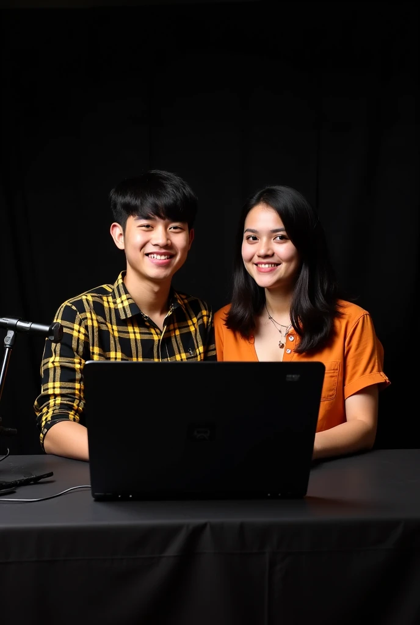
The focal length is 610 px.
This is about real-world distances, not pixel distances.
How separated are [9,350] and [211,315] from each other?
0.97m

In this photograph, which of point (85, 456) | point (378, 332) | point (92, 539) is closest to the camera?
point (92, 539)

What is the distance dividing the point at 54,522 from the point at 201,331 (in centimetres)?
111

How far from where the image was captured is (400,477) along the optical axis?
4.32 ft

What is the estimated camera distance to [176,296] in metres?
2.03

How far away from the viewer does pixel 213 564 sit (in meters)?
1.02

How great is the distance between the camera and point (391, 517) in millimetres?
1042

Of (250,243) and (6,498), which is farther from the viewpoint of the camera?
(250,243)

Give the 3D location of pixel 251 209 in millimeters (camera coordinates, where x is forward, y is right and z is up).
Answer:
(2062, 141, 346)

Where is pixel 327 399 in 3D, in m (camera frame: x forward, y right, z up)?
(1.91, 0.37, -0.27)

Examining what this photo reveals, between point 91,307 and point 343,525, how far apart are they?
3.56ft

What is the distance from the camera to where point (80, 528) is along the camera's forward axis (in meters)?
1.00

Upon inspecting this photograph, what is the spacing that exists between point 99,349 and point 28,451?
127 centimetres

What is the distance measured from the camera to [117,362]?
1.03 metres

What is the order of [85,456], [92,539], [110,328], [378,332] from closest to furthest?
[92,539] < [85,456] < [110,328] < [378,332]

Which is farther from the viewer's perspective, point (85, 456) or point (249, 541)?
point (85, 456)

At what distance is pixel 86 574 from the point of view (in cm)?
100

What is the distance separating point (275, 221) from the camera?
1.99m

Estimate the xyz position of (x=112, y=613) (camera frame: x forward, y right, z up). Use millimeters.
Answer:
(1013, -162, -497)

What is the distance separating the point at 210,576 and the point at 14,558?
32 centimetres

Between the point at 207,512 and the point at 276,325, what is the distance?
42.4 inches

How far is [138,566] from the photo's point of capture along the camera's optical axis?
39.9 inches

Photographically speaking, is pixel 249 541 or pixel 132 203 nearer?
pixel 249 541
